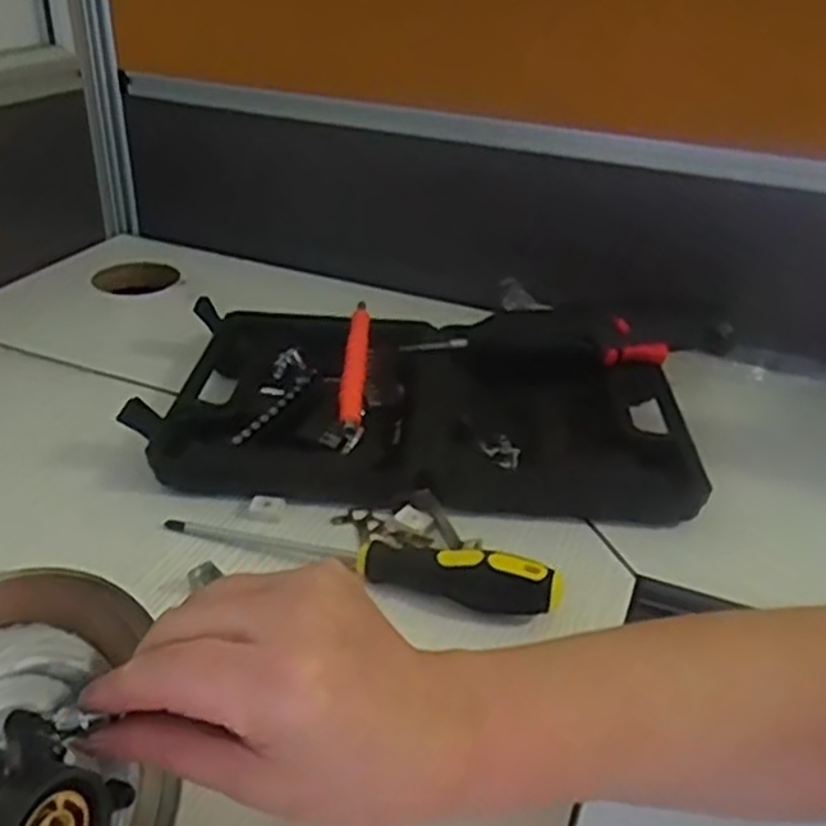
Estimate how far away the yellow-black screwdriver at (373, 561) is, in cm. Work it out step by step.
Opposite edges: (169, 530), (562, 586)
Physical size across the line of sight ≈ 21.4 cm
Size in the image = √((562 − 169)² + (586 − 530)²) = 397 px
Focal length ≈ 830 px
Distance = focal length × physical size / size in the image = 830 × 21.4 / 397 = 44.7 cm
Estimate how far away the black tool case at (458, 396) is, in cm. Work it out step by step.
Opposite edges: (118, 415), (697, 450)
Physical size across the line of sight ≈ 40.3 cm
Size in the image = √((697 − 118)² + (450 − 415)²) = 580 px
Distance = focal length × physical size / size in the image = 830 × 40.3 / 580 = 57.7 cm
